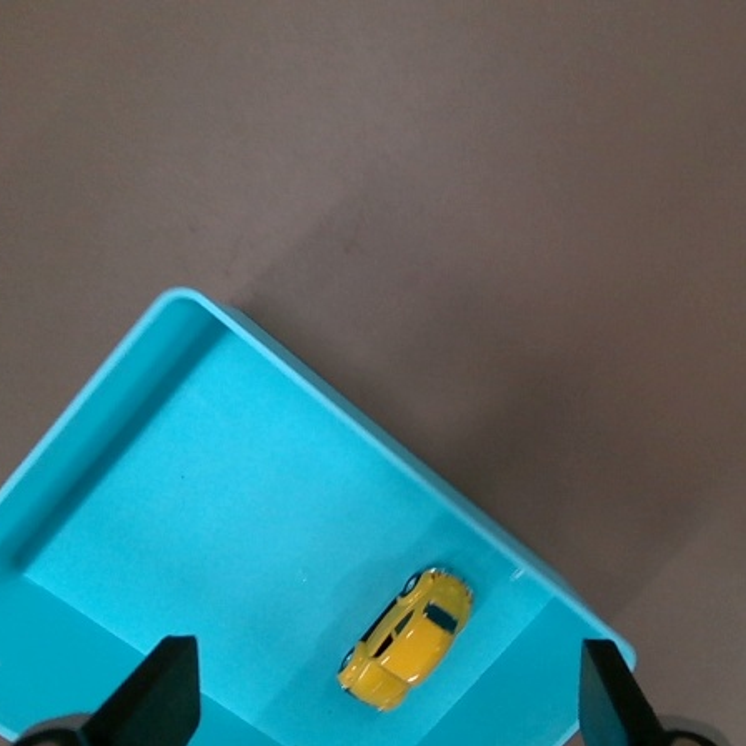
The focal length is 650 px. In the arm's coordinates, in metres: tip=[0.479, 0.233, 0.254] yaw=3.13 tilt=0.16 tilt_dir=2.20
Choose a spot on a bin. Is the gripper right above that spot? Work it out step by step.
Bin: pixel (94, 485)
Where the gripper would land: (378, 419)
Error right in the image ≈ -0.175 m
Error up in the image ≈ -0.031 m
Image right, in the arm's axes = (cos(yaw), sin(yaw)) = (cos(3.13), sin(3.13)) = (-1.000, 0.012)
Image up, in the arm's axes = (-sin(yaw), cos(yaw)) = (-0.012, -1.000)
Move = error right * image right + error up * image up = -0.175 * (-1.000, 0.012) + (-0.031) * (-0.012, -1.000) = (0.175, 0.029) m
New position = tip + move = (0.479, 0.233) + (0.175, 0.029) = (0.654, 0.262) m
Distance to move = sqrt(0.175^2 + 0.029^2) = 0.177 m
Lined up (within 0.02 m)? 0.177 >= 0.02, so no
